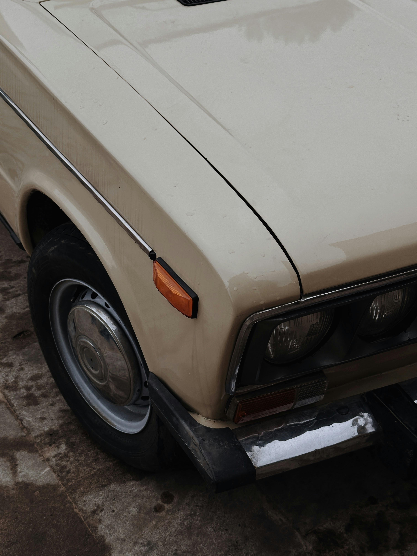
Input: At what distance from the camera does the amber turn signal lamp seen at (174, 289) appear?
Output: It's roughly 1353 mm from the lens.
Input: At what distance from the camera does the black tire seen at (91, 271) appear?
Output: It's roughly 1603 mm from the lens.
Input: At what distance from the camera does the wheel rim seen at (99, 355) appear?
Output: It's roughly 1683 mm from the lens.
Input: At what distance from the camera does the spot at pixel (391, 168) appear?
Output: It's roughly 1398 mm from the lens.
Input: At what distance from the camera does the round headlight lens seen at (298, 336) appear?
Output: It's roughly 1381 mm from the lens.
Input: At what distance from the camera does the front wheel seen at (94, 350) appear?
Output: It's roughly 1694 mm from the lens.
